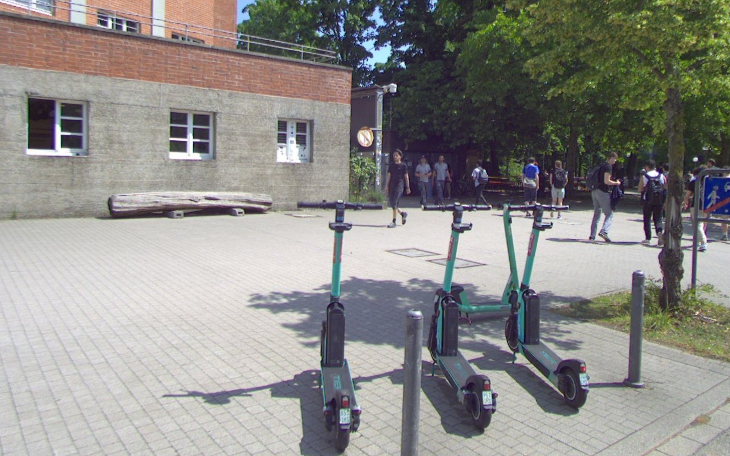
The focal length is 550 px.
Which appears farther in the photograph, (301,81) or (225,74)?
(301,81)

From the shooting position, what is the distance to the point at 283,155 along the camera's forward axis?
1535cm

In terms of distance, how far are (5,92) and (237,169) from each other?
530 centimetres

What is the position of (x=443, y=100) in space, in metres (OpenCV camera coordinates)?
(3.68, -5.76, 25.25)

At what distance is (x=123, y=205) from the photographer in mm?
12069

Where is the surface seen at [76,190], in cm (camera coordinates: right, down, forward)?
(-635, -80, 1204)

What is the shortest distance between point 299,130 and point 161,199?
15.4 feet

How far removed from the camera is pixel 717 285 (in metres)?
7.58

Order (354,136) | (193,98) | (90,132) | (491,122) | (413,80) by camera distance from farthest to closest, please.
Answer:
1. (413,80)
2. (491,122)
3. (354,136)
4. (193,98)
5. (90,132)

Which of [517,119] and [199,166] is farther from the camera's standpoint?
[517,119]

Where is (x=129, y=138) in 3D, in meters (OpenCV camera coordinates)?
(-5.47, -2.01, 12.59)

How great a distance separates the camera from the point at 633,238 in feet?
40.8

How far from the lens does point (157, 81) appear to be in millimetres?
12832

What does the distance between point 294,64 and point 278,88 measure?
878 mm

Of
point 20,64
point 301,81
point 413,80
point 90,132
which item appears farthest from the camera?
point 413,80

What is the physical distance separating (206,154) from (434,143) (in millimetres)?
16770

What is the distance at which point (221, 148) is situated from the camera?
45.8 ft

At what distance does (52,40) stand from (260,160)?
215 inches

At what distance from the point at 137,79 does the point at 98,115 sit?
1.22m

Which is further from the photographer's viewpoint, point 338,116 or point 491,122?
point 491,122

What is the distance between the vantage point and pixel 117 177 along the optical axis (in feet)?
41.1

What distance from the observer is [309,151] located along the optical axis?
15.8m

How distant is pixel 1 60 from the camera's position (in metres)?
10.9
